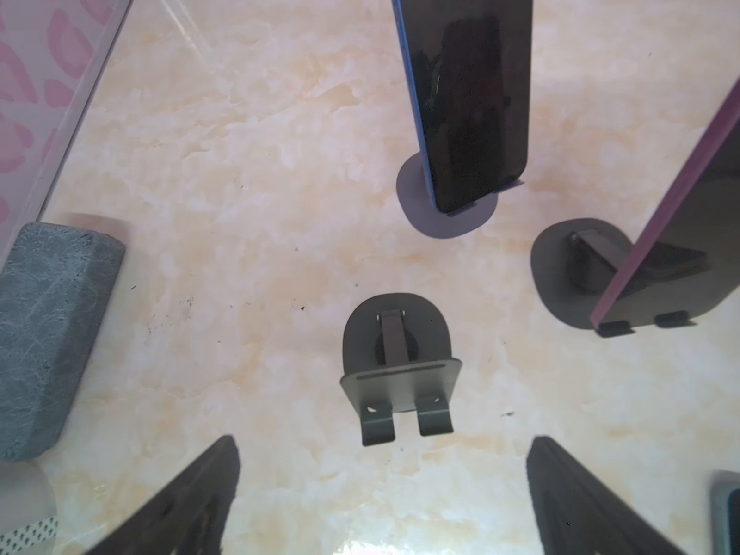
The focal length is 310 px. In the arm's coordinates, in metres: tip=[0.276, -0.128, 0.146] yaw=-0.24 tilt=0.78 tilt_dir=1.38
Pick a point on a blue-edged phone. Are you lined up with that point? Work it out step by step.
Blue-edged phone: at (466, 41)
Where the gripper would land if lowered vertically: (387, 418)
Gap right in the picture ≈ 0.043 m
Gap up in the picture ≈ 0.170 m
Picture right, in the arm's axes = (cos(yaw), sin(yaw)) = (cos(-0.24), sin(-0.24)) = (0.971, -0.238)
Picture up, in the arm's axes = (-sin(yaw), cos(yaw)) = (0.238, 0.971)
Move = gap right * picture right + gap up * picture up = 0.043 * (0.971, -0.238) + 0.170 * (0.238, 0.971) = (0.082, 0.155) m
Goal = tip + move = (0.276, -0.128) + (0.082, 0.155) = (0.358, 0.027) m
Length of the move = sqrt(0.082^2 + 0.155^2) = 0.175 m
Lined up (within 0.02 m)? 0.175 >= 0.02, so no
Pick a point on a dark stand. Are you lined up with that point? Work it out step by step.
Dark stand: at (395, 340)
Where the gripper would land if lowered vertically: (387, 418)
Gap right in the picture ≈ 0.005 m
Gap up in the picture ≈ 0.047 m
Picture right, in the arm's axes = (cos(yaw), sin(yaw)) = (cos(-0.24), sin(-0.24)) = (0.971, -0.238)
Picture up, in the arm's axes = (-sin(yaw), cos(yaw)) = (0.238, 0.971)
Move = gap right * picture right + gap up * picture up = 0.005 * (0.971, -0.238) + 0.047 * (0.238, 0.971) = (0.016, 0.044) m
Goal = tip + move = (0.276, -0.128) + (0.016, 0.044) = (0.292, -0.084) m
Length of the move = sqrt(0.016^2 + 0.044^2) = 0.047 m
Lined up (within 0.02 m)? 0.047 >= 0.02, so no
